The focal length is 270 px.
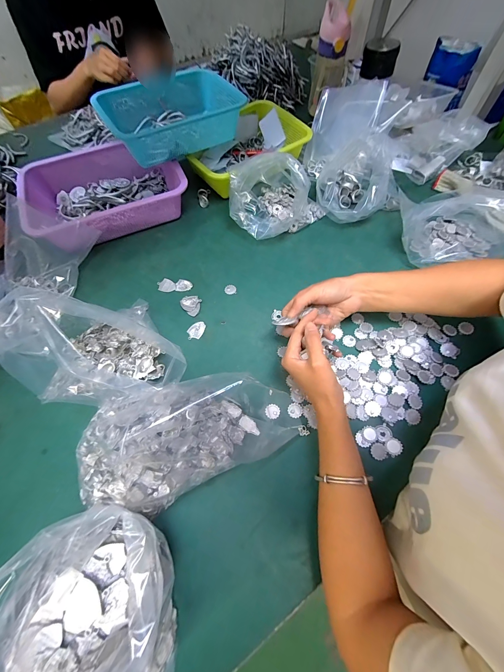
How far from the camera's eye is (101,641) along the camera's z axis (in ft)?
0.72

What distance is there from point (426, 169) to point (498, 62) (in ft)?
0.70

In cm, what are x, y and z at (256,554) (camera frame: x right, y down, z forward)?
(0.6, 25.5, 31.4)

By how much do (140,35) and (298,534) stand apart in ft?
4.35

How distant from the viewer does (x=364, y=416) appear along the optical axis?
377 mm

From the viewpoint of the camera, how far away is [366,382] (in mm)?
399

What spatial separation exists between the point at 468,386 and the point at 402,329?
20.2 cm

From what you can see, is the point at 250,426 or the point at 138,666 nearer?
the point at 138,666

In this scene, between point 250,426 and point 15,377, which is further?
point 15,377

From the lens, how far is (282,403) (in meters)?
0.39

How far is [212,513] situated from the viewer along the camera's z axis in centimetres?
32.8

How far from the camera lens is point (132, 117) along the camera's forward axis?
0.56 meters

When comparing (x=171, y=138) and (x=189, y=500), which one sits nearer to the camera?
(x=189, y=500)

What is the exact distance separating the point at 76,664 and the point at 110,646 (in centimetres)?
3.5

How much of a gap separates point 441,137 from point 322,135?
0.866 feet

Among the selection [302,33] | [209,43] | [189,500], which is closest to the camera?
[189,500]

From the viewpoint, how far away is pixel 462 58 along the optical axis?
1.41m

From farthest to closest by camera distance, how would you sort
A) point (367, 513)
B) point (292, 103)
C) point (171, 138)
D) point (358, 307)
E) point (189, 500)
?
point (292, 103), point (171, 138), point (358, 307), point (189, 500), point (367, 513)

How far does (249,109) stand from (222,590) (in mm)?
899

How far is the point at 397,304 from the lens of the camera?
0.38 metres

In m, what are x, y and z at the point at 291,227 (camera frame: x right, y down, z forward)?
(0.080, -0.222, 0.551)

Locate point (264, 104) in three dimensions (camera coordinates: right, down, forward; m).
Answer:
(0.030, -0.546, 0.635)

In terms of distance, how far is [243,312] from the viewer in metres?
0.47
